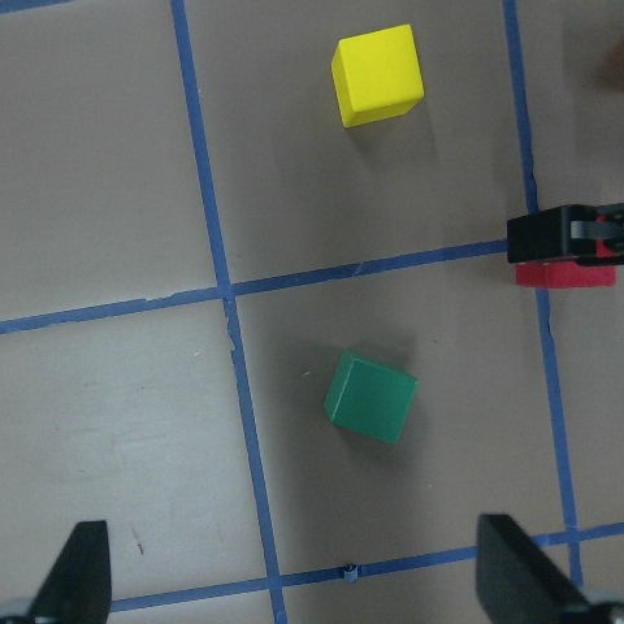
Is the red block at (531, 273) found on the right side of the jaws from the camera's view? Yep.
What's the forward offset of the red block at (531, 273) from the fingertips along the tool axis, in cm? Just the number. 28.9
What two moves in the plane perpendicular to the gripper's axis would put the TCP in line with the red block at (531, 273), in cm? 19.6 right, then 5.5 up
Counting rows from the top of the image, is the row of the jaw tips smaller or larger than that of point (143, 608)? Smaller.
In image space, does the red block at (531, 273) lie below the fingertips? Nope.
